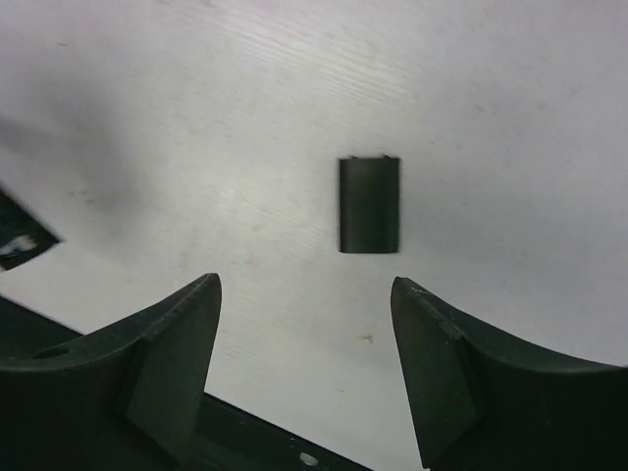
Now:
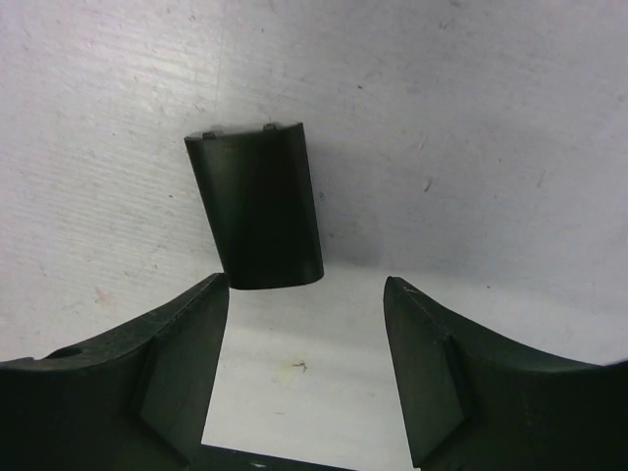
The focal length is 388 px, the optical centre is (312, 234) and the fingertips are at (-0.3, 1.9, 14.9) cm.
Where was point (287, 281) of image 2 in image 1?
[378, 250]
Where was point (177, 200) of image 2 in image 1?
[323, 195]
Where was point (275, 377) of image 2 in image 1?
[347, 348]
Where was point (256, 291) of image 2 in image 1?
[356, 256]
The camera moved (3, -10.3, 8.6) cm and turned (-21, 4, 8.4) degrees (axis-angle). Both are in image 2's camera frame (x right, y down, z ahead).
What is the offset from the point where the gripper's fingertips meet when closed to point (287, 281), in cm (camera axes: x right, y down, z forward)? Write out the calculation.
Same point in image 1: (378, 250)
Lens distortion: small
Corrected for the turn = (378, 250) rotated by (21, -4, -8.4) degrees = (344, 96)
Shift in y = 96 - 281 = -185 px
Pixels from centre = 96 - 234 = -138 px
Depth = (focal length · move down - pixels from centre · move ahead) / shift = (388 · (-10.3) - (-138) · 8.6) / (-185) = (-3996.4 - (-1186.8)) / (-185) = -2809.6 / (-185) = 15.2 cm
Right of the camera = (x - centre x) · depth / focal length = (287 - 312) · 15.2 / 388 = -1.0 cm
Down from the camera = (y - centre y) · depth / focal length = (281 - 234) · 15.2 / 388 = 1.8 cm
From the fingertips = (right, down, depth) - fingertips = (-1.0, 1.8, 15.2) - (-0.3, 1.9, 14.9) = (-0.7, -0.1, 0.3) cm
Would closing now pinch that exact spot? yes
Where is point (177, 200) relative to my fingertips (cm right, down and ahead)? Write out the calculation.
Same point in image 1: (323, 195)
Lens distortion: small
Corrected for the turn = (323, 195) rotated by (21, -4, -8.4) degrees = (278, 40)
Shift in y = 40 - 200 = -160 px
Pixels from centre = 40 - 234 = -194 px
Depth = (focal length · move down - pixels from centre · move ahead) / shift = (388 · (-10.3) - (-194) · 8.6) / (-160) = (-3996.4 - (-1668.4)) / (-160) = -2328 / (-160) = 14.6 cm
Right of the camera = (x - centre x) · depth / focal length = (177 - 312) · 14.6 / 388 = -5.1 cm
Down from the camera = (y - centre y) · depth / focal length = (200 - 234) · 14.6 / 388 = -1.3 cm
From the fingertips = (right, down, depth) - fingertips = (-5.1, -1.3, 14.6) - (-0.3, 1.9, 14.9) = (-4.8, -3.2, -0.3) cm
Would closing now pinch that exact spot? no
